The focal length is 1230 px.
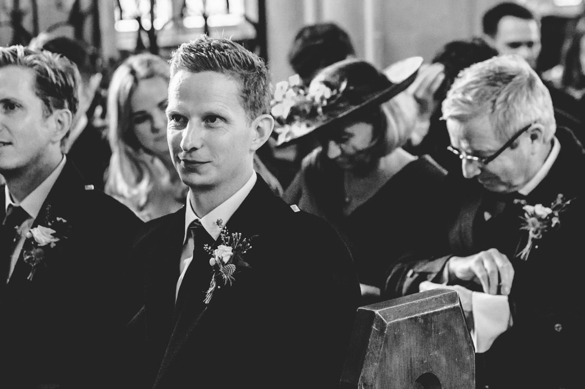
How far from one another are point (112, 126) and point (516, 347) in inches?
81.4

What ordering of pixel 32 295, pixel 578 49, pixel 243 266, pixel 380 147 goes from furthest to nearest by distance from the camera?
pixel 578 49, pixel 380 147, pixel 32 295, pixel 243 266

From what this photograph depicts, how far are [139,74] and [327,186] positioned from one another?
86 centimetres

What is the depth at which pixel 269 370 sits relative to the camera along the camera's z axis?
2489 mm

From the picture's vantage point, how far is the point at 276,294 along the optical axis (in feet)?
8.26

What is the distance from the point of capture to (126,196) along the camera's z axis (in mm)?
4556

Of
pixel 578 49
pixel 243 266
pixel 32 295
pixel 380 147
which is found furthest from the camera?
pixel 578 49

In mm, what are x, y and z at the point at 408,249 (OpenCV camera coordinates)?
(378, 179, 4020)

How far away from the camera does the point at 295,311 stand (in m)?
2.50

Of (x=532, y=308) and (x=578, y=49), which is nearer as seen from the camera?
(x=532, y=308)

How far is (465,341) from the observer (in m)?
2.56

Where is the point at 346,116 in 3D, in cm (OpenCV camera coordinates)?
(18, -26, 407)

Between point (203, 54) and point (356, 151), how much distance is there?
1662 millimetres

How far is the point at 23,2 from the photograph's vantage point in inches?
476

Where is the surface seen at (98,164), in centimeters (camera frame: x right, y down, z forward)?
(-81, -12, 516)

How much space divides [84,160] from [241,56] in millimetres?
2605

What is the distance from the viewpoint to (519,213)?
3.39m

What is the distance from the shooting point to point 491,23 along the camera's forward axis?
6906mm

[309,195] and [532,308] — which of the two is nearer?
[532,308]

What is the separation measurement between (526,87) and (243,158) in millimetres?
1039

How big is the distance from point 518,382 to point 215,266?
3.51ft

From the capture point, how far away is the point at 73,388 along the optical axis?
2.96 metres

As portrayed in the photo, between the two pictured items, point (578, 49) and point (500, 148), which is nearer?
point (500, 148)
